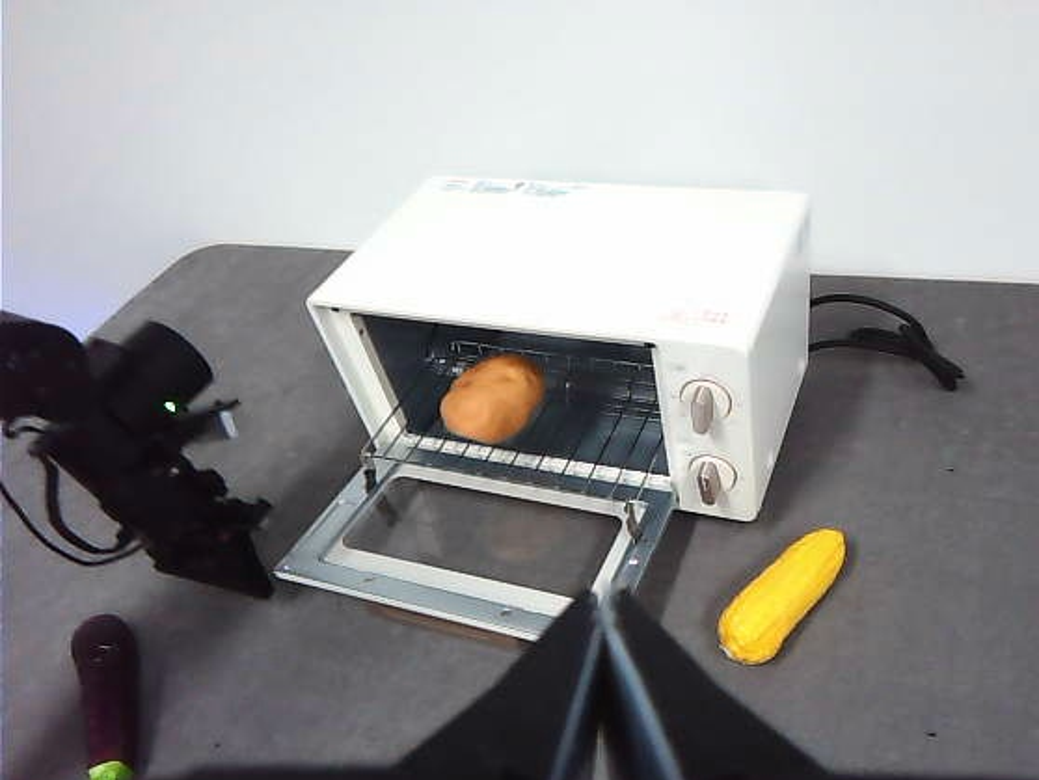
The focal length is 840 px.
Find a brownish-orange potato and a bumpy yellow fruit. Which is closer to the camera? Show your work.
Brownish-orange potato: at (492, 397), depth ≈ 66.5 cm
Bumpy yellow fruit: at (782, 596), depth ≈ 60.0 cm
Compare the depths: 60.0 < 66.5
Closer to the camera: bumpy yellow fruit
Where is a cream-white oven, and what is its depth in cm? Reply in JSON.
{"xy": [578, 233], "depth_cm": 68.0}
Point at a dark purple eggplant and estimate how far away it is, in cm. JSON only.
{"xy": [103, 689], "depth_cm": 62.6}
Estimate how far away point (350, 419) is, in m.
0.869
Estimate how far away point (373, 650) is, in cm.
66.4
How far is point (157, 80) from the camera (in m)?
1.025
